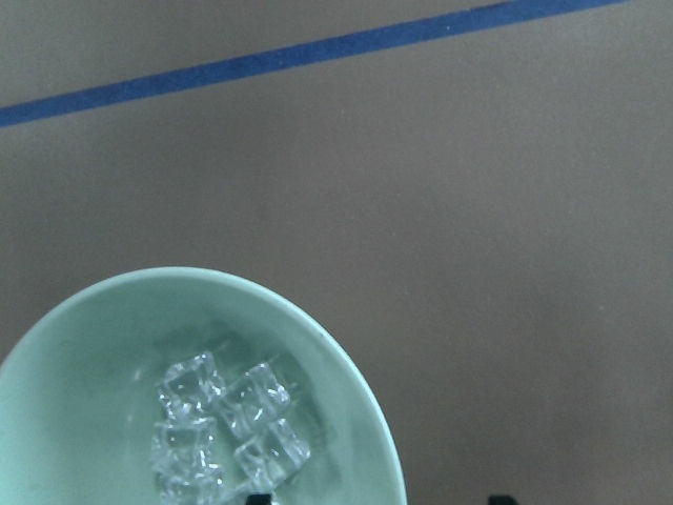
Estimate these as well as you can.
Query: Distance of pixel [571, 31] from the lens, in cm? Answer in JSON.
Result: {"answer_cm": 18.8}
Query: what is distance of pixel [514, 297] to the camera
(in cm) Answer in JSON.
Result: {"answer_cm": 18.0}
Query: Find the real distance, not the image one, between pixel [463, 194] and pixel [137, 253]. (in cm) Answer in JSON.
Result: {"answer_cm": 13.9}
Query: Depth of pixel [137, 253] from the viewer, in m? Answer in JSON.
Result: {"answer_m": 0.210}
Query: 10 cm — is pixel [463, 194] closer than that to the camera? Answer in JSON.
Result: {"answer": false}
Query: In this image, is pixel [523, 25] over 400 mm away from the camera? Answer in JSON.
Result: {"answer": false}
